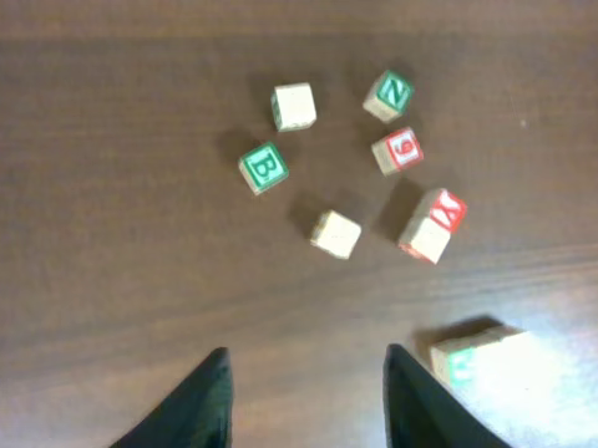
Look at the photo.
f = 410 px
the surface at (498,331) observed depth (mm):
402
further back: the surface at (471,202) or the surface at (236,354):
surface at (471,202)
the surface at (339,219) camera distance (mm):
347
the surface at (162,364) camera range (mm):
340
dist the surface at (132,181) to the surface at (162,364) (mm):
155
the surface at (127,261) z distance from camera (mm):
339
